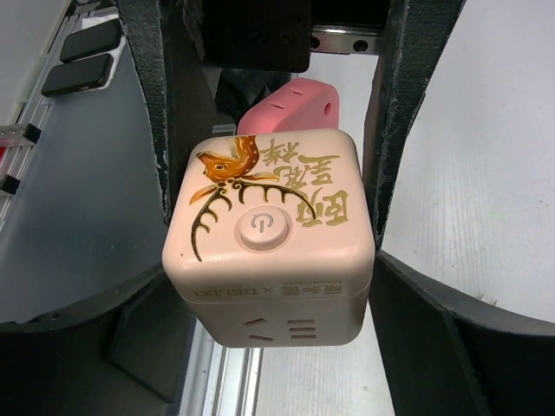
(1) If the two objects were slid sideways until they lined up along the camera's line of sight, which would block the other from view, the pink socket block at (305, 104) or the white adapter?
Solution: the white adapter
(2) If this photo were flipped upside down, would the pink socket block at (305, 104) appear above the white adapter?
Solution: no
